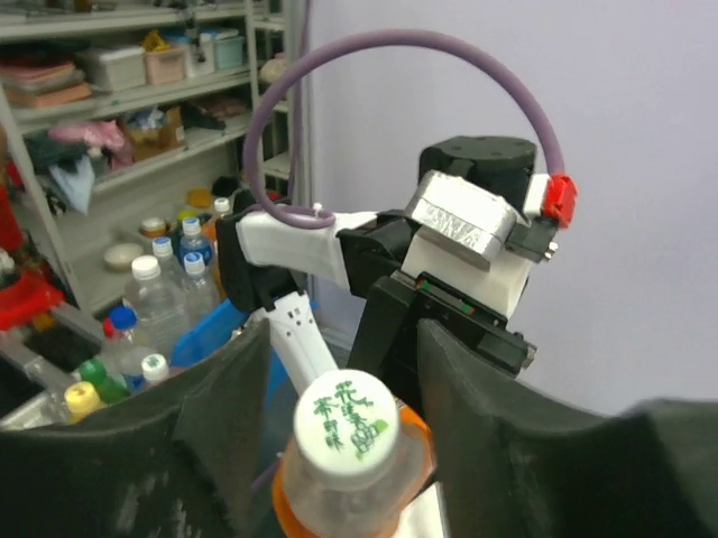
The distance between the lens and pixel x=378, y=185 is 70.8 centimeters.
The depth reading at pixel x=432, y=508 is 61.6 centimeters.
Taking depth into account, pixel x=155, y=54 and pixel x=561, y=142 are 200.5 centimeters apart.
